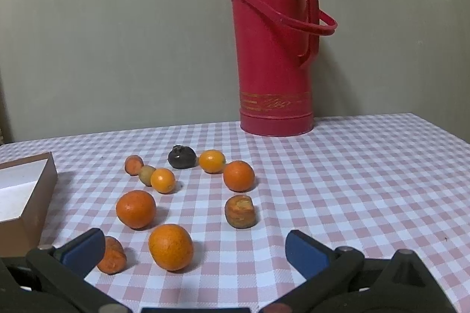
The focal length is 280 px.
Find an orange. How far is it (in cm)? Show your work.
Location: (239, 176)
Endpoints: (223, 176), (254, 176)
Size in pixels = 254 - 223 = 31 px
Real size ≈ 3.7 cm
Depth = focal length × real size / size in pixels = 280 × 3.7 / 31 = 33.4 cm
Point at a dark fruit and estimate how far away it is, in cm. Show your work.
Location: (183, 157)
Endpoints: (180, 169), (184, 146)
Size in pixels = √((184 - 180)² + (169 - 146)²) = 23 px
Real size ≈ 3.5 cm
Depth = focal length × real size / size in pixels = 280 × 3.5 / 23 = 42.6 cm
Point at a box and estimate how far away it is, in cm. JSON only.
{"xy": [2, 201], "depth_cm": 35.6}
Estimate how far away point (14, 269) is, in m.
0.075
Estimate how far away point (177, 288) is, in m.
0.203
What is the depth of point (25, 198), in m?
0.365
